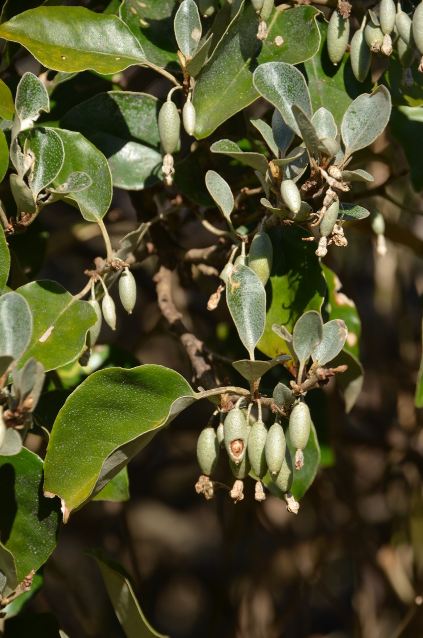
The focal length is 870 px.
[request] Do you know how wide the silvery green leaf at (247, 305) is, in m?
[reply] ~0.01 m.
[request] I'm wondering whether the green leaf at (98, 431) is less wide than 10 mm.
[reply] No.
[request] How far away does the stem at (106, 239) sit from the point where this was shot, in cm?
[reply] ~26 cm.
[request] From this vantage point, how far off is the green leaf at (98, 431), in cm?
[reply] ~25 cm.
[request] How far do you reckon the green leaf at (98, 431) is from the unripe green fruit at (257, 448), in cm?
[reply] ~5 cm.
